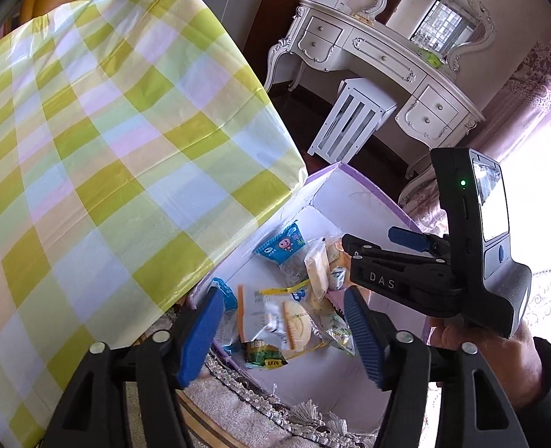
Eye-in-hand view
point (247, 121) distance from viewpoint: 25.0 cm.
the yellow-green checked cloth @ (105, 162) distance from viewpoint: 18.5 cm.
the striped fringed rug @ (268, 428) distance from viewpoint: 10.2 cm.
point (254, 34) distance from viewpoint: 119.4 cm.
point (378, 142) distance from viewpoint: 158.9 cm.
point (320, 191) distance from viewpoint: 40.2 cm.
